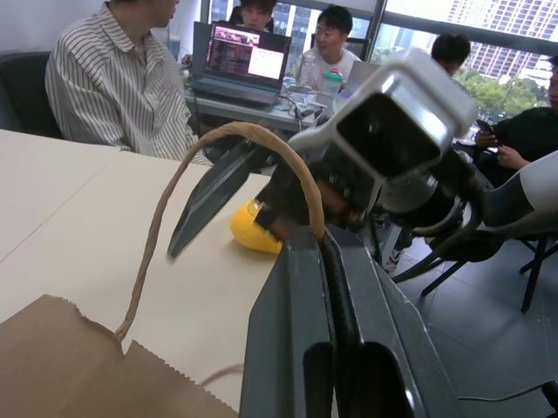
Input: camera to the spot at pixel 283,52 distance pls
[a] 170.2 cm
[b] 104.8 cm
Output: [b]
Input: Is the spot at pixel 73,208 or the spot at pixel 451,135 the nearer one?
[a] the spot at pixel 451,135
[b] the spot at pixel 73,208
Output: [a]
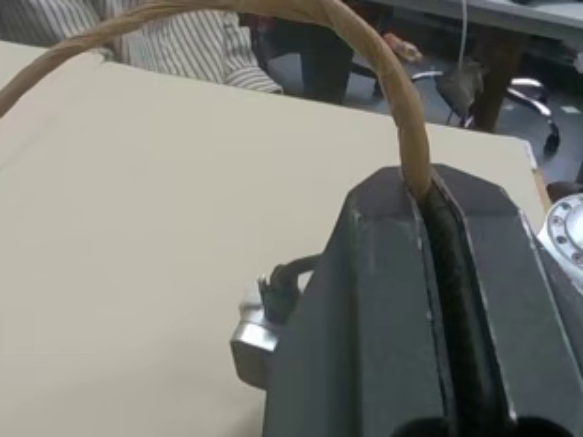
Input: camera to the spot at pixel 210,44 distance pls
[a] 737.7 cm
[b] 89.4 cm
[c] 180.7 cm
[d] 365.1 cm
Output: [b]
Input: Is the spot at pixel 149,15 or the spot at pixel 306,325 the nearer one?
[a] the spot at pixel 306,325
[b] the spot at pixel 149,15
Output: [a]
